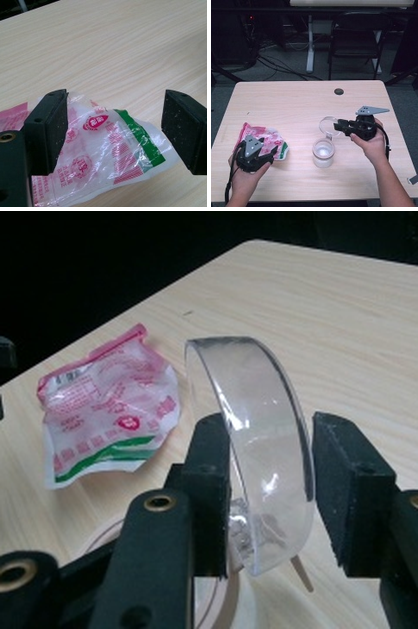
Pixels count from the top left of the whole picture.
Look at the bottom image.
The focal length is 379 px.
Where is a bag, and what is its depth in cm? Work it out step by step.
Pixel: (107, 408)
Endpoints: (45, 447), (176, 375)
Size in the image = sqrt((176 - 45)^2 + (447 - 375)^2) = 149 px
Real size: about 13.8 cm
Depth = focal length * real size / size in the image = 379 * 13.8 / 149 = 35.1 cm
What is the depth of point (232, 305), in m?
0.500
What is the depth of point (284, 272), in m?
0.530
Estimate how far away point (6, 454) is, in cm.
39.9
